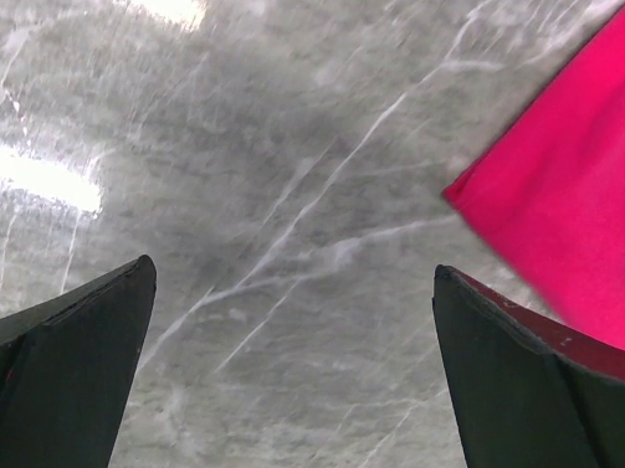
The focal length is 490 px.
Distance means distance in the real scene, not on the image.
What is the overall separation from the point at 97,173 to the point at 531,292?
8.68 inches

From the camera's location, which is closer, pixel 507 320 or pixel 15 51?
pixel 507 320

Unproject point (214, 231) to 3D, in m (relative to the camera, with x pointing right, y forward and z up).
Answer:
(-0.042, 0.206, 0.001)

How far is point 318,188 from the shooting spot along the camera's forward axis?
21.1 cm

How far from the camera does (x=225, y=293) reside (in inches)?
8.53

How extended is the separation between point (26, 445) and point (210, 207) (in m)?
0.126

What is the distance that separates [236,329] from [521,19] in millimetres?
188

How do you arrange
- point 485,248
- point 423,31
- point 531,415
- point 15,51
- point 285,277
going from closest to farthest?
1. point 531,415
2. point 15,51
3. point 423,31
4. point 285,277
5. point 485,248

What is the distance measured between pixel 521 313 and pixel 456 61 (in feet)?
0.463

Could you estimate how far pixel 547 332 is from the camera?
0.092 meters

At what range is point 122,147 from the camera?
0.186 m

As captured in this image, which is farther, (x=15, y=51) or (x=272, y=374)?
(x=272, y=374)

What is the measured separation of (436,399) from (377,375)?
4.2cm

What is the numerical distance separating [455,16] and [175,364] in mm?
195

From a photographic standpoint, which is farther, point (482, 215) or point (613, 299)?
point (613, 299)

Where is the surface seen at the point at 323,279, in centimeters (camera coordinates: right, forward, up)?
(0.5, 22.7, -2.1)

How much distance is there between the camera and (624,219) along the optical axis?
247 mm

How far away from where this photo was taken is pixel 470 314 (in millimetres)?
114

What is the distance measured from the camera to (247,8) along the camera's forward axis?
0.180 metres

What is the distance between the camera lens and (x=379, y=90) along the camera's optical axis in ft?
0.668

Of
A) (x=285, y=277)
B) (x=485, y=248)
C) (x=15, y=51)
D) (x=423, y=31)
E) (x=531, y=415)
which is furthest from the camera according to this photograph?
(x=485, y=248)

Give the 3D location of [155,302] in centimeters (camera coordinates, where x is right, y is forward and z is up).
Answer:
(-6.7, 21.0, -2.9)

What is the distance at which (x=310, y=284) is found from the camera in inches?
8.90
